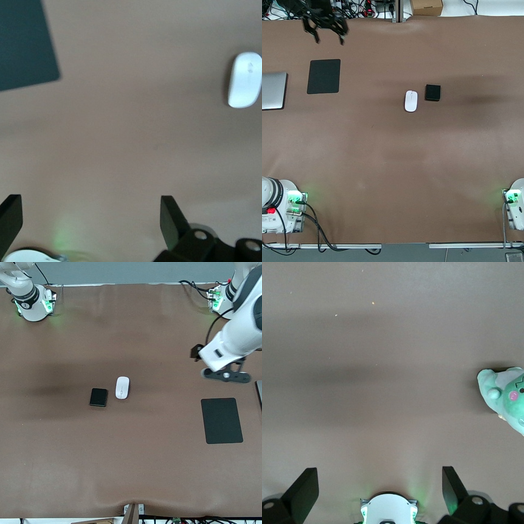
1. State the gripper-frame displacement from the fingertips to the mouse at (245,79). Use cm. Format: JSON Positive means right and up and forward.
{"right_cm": 28.2, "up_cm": 11.2, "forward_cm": 30.5}
